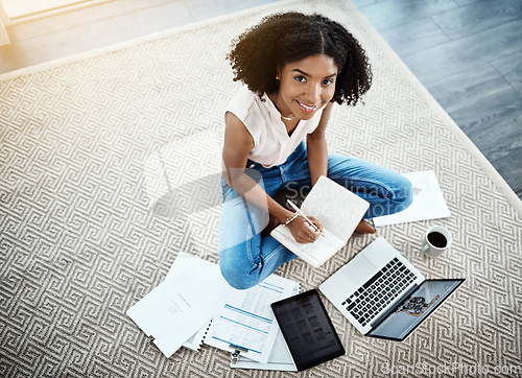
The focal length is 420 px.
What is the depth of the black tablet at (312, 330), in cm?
136.9
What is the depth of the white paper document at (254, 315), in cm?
138.1
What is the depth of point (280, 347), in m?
1.331
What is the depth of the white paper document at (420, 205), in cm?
163.2
